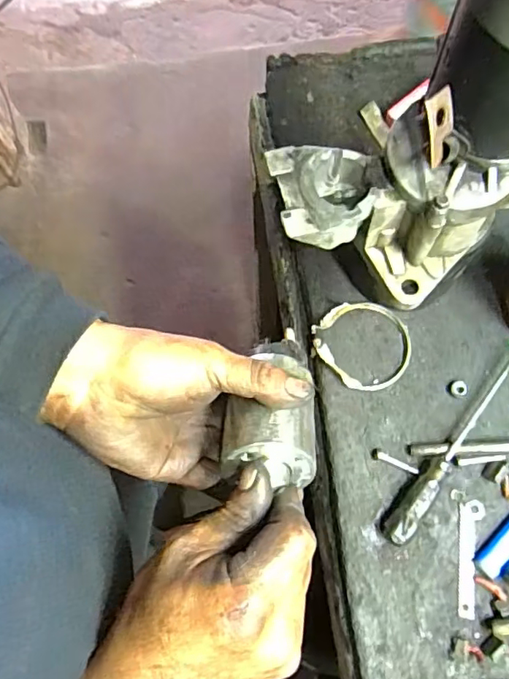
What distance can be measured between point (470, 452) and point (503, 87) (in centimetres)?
29.3

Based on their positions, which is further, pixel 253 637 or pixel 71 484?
pixel 71 484

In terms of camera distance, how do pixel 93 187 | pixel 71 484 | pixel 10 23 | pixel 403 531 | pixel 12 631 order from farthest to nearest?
pixel 10 23
pixel 93 187
pixel 403 531
pixel 71 484
pixel 12 631

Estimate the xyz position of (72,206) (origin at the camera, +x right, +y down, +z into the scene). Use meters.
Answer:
(-0.437, -0.320, 1.406)

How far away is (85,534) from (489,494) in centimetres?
33.9

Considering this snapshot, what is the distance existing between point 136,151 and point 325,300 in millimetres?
1116

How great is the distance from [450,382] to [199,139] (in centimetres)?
117.4

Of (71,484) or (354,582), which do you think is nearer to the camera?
(71,484)

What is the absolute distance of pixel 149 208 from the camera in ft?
4.657

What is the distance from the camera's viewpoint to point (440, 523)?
0.450 m

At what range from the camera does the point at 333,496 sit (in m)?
0.472

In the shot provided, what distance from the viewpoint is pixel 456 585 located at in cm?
44.0

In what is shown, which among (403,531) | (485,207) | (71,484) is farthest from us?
(403,531)

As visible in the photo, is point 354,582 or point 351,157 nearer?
point 351,157

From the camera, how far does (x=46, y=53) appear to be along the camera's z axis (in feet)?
5.907

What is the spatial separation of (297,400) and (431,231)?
0.153 metres

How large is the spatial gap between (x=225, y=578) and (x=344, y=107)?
1.681 ft

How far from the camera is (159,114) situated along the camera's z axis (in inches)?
58.98

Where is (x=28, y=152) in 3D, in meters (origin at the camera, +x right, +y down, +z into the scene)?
(-0.559, -0.465, 1.467)

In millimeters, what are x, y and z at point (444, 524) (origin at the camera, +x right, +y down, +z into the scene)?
(165, 161, 450)

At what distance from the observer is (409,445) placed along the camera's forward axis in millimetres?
479

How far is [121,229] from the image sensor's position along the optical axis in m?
1.383

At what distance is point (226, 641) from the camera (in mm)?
231
